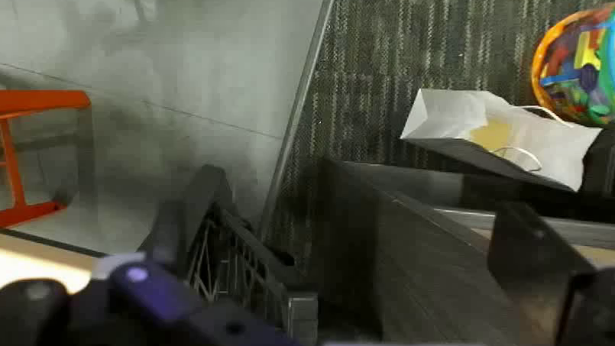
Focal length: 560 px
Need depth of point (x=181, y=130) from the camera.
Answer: 1392 mm
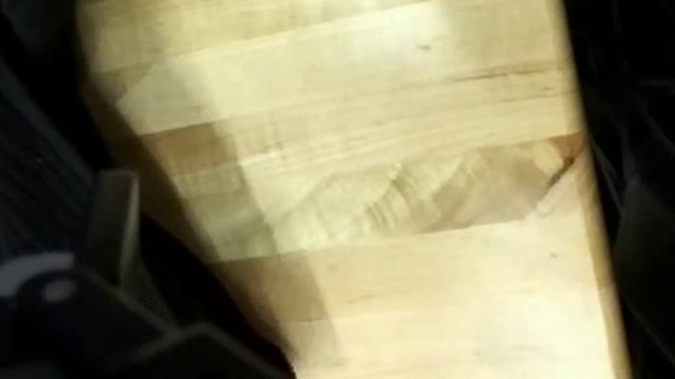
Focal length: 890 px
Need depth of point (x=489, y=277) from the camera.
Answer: 315 mm
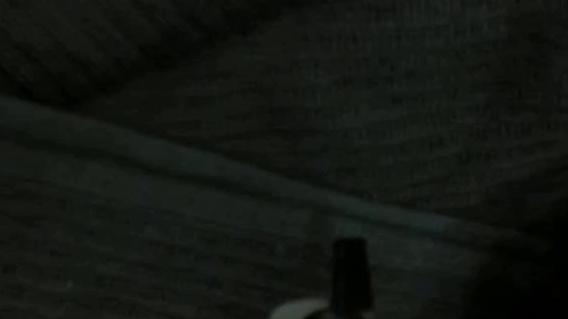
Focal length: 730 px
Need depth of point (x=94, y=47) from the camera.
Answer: 194 mm
